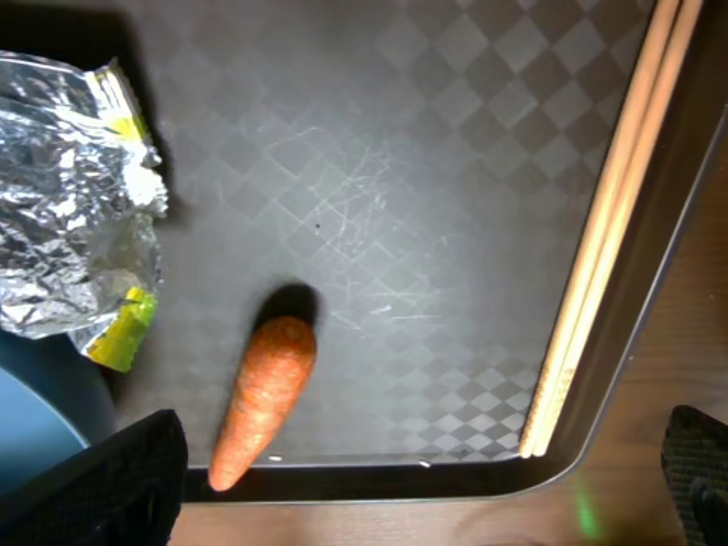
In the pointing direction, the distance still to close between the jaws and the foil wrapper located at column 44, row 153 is 80 millimetres.
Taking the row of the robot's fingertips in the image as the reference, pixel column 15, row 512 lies below it.
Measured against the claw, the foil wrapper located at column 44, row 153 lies left.
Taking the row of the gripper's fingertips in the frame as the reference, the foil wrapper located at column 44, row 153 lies above it.
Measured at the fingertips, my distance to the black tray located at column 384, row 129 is 106 millimetres.
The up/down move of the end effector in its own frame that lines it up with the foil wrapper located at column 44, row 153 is 41 millimetres up.
